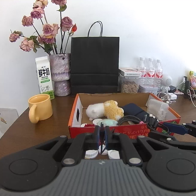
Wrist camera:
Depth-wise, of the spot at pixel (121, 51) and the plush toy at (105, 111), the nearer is the plush toy at (105, 111).
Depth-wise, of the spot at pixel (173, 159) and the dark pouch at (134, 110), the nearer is the spot at pixel (173, 159).
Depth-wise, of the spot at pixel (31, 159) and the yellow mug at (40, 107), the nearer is the spot at pixel (31, 159).
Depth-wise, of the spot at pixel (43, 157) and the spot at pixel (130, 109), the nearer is the spot at pixel (43, 157).
